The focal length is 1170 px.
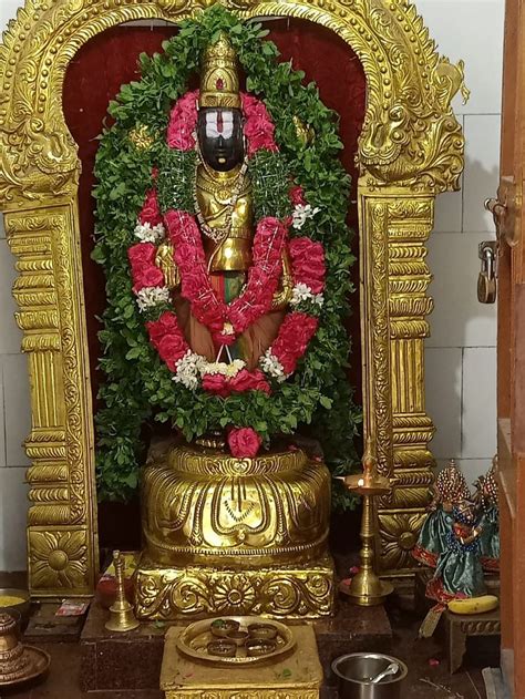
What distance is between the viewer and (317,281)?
458 cm

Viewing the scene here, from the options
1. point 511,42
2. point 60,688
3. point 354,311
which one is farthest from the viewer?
point 354,311

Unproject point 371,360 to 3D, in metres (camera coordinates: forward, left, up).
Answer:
(4.75, -0.44, -0.05)

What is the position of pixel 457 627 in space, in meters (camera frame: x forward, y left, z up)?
(4.14, -0.69, -0.98)

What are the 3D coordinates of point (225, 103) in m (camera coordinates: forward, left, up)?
(4.50, 0.14, 0.95)

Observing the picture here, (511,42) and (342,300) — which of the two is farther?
(342,300)

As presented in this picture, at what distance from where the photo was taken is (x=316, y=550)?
4.45 metres

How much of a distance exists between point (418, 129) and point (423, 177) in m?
0.19

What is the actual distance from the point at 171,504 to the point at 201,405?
400 millimetres

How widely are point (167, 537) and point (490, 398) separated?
1.77 m

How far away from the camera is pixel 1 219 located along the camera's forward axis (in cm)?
525

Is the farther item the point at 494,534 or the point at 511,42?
the point at 494,534

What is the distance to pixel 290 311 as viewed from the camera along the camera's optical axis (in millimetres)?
4652

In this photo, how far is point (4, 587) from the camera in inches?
204

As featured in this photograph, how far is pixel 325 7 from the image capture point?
462 cm

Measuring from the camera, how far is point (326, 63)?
15.7ft

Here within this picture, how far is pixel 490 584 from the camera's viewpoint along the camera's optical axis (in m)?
4.34

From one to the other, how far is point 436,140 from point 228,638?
6.89ft

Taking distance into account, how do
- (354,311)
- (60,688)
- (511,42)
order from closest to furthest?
1. (511,42)
2. (60,688)
3. (354,311)

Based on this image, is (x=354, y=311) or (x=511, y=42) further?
(x=354, y=311)

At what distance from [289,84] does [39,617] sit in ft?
7.66

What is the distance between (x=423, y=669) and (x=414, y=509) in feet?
2.51

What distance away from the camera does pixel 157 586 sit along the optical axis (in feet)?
14.1
